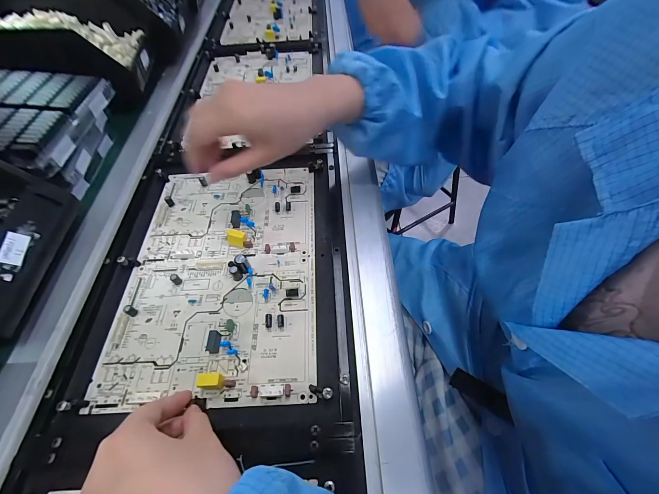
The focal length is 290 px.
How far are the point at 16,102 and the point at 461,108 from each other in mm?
495

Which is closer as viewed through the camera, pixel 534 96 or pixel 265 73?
pixel 534 96

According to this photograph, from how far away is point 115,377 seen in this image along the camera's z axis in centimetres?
26.4

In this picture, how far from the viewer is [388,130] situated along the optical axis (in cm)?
29.4

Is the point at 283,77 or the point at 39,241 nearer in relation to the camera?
the point at 39,241

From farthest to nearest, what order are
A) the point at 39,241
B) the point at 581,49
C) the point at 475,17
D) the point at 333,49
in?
1. the point at 333,49
2. the point at 475,17
3. the point at 39,241
4. the point at 581,49

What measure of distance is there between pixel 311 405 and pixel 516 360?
188 millimetres

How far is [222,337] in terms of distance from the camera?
281 mm

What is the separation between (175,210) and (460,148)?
1.189 feet

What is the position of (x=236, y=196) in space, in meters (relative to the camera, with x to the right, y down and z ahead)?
(-0.121, -0.066, 0.380)

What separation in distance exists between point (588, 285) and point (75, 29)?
71.9cm

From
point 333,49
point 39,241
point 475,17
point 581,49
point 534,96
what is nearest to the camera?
point 581,49

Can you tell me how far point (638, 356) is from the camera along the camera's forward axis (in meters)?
0.168

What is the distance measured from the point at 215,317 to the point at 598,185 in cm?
32.5

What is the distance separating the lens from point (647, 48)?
0.576ft

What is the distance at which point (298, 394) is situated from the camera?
0.827ft

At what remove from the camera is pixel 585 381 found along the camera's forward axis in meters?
0.190

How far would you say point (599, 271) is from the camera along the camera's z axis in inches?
7.47

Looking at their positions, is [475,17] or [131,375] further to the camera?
[475,17]

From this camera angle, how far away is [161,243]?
34.3cm

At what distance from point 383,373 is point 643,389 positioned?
1.171ft

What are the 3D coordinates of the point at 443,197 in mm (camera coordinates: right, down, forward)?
(449, -196, 1154)

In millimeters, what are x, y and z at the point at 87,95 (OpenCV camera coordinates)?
(-293, -184, 356)
